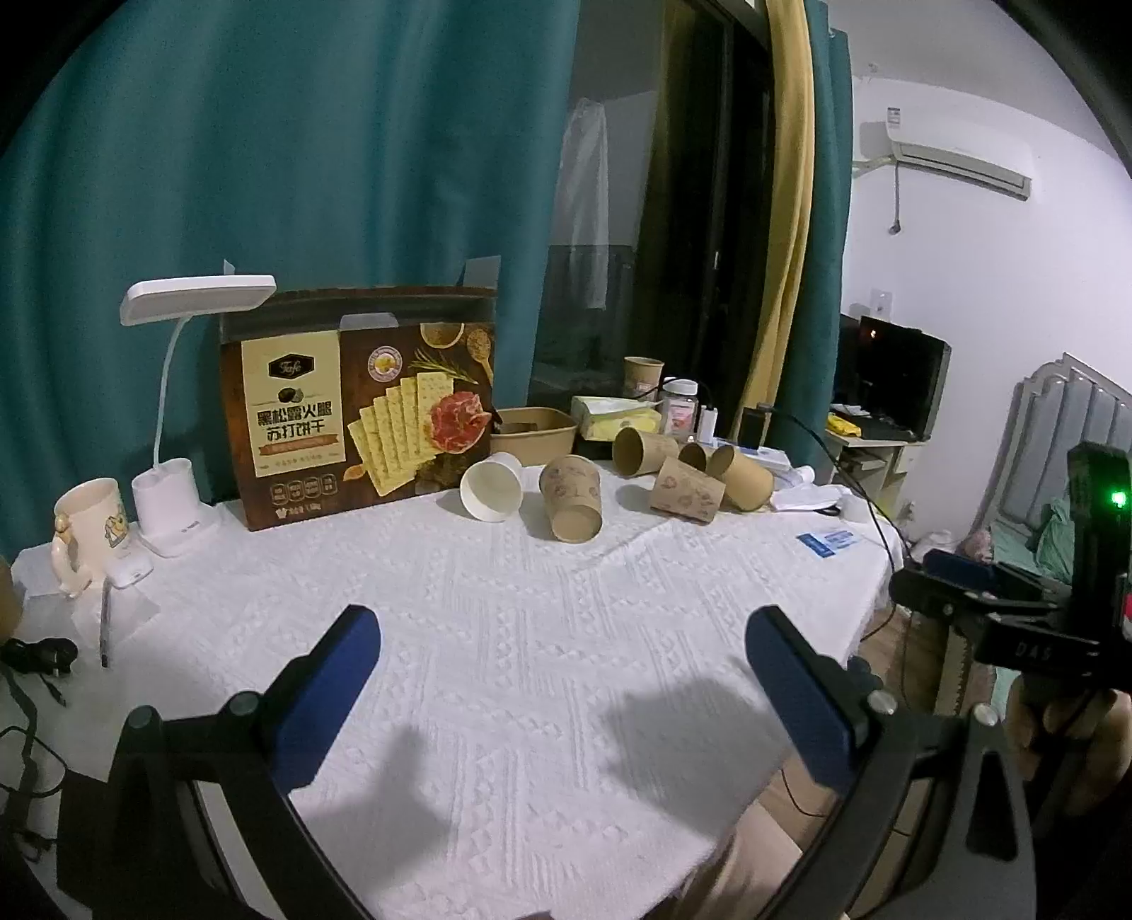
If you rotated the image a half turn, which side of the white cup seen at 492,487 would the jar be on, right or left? Left
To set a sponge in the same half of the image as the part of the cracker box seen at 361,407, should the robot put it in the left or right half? Left
